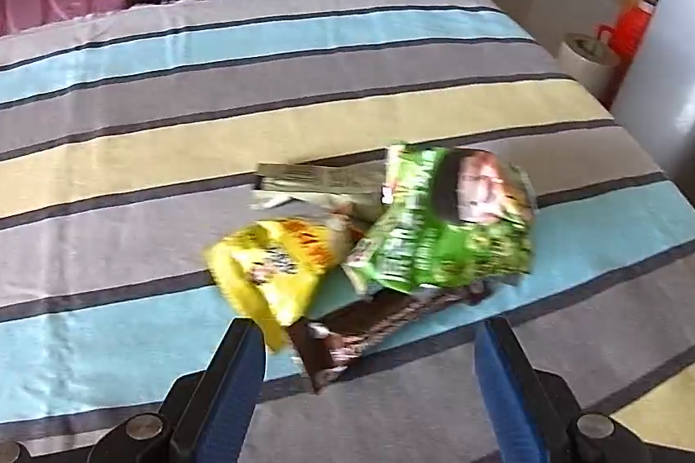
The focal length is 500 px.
To list the yellow wrapper ahead of the green snack packet @ (458, 218) when naming things across the image from one edge to the other, which edge, left or right, do you begin at?
Left.

If the green snack packet @ (458, 218) and the yellow wrapper traded places, would the green snack packet @ (458, 218) then be on the left or right of the yellow wrapper in the photo?
Left.

